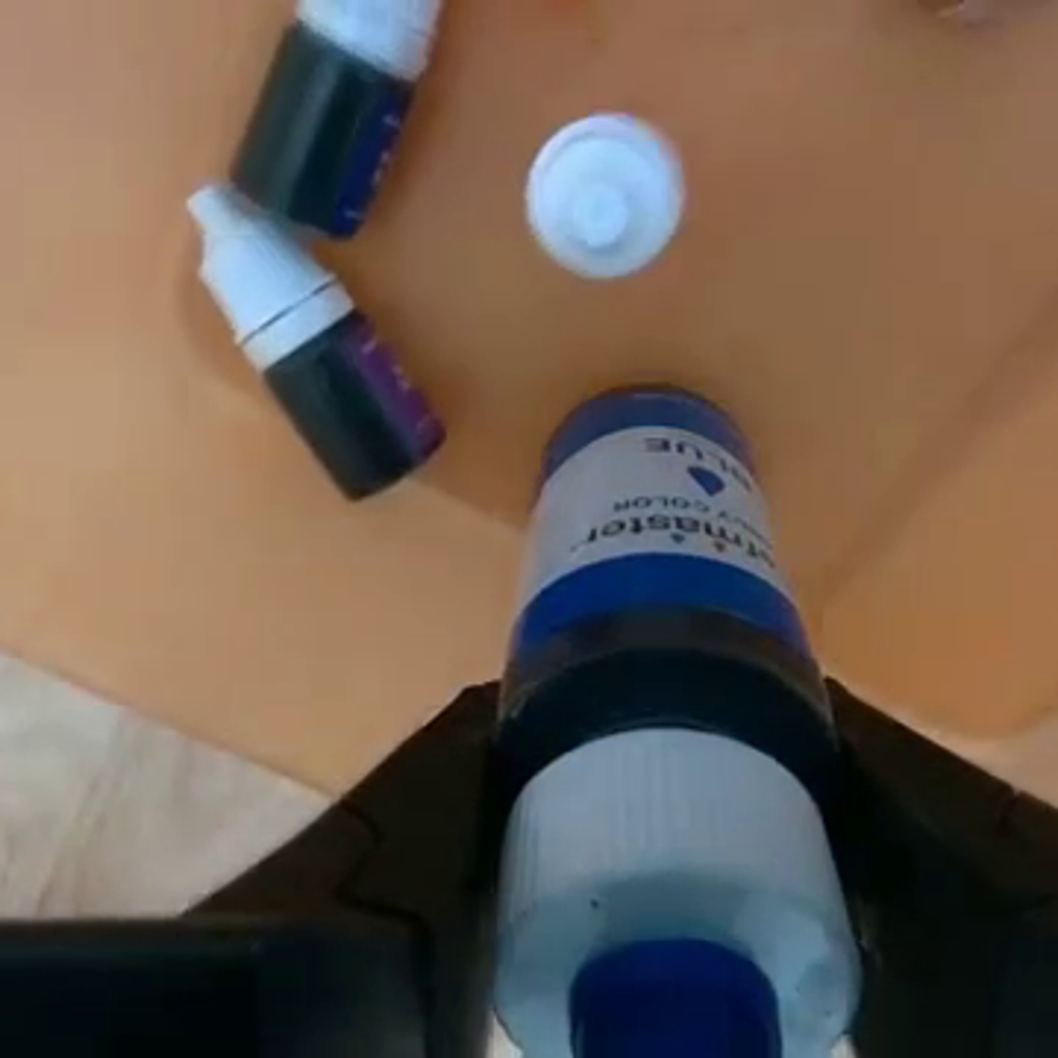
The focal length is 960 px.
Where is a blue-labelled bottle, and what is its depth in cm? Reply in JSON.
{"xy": [310, 104], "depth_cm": 12.6}
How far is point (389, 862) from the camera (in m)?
0.065
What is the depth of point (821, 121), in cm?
13.2
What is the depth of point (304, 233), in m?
0.147
